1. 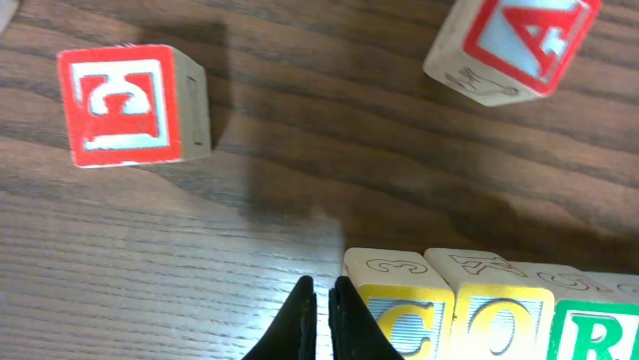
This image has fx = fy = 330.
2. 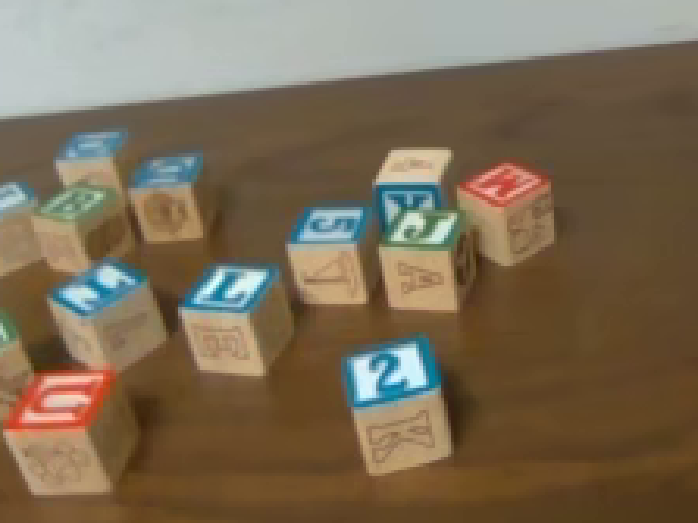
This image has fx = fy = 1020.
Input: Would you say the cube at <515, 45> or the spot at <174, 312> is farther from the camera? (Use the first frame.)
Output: The spot at <174, 312>.
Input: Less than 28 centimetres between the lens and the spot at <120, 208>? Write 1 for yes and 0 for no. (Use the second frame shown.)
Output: 0
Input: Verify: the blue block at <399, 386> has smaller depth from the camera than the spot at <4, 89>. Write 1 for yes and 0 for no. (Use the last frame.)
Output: 1
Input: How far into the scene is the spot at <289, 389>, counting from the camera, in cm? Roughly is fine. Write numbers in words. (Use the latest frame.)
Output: Thirty-nine centimetres.
